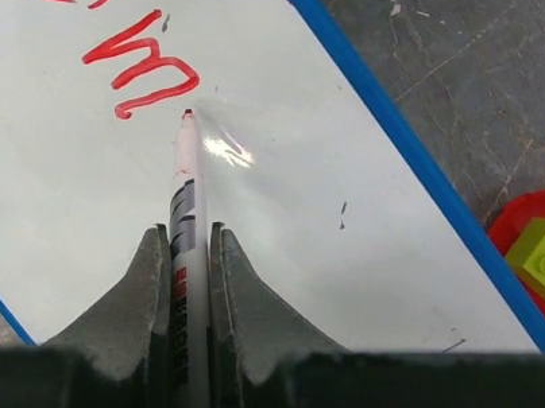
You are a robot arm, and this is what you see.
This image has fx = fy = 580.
Depth estimate for the white marker @ (184,189), please. (in millimeters) Return JSON. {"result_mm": 158}
Depth estimate for the spot at (437,275), please. (in millimeters) Return JSON. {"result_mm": 194}
Depth estimate for the spot at (236,154), please. (in millimeters) Return JSON. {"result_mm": 196}
